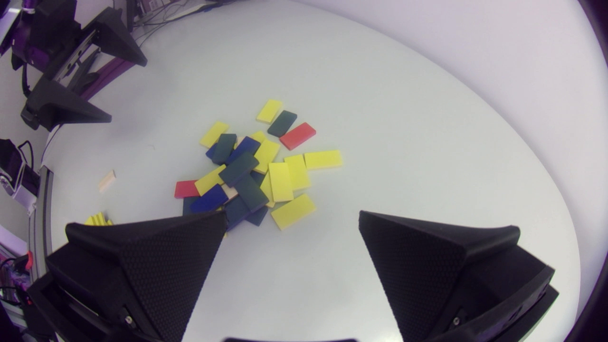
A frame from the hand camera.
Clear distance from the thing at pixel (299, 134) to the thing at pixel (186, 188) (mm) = 114
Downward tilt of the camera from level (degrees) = 60
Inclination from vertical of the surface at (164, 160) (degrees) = 90
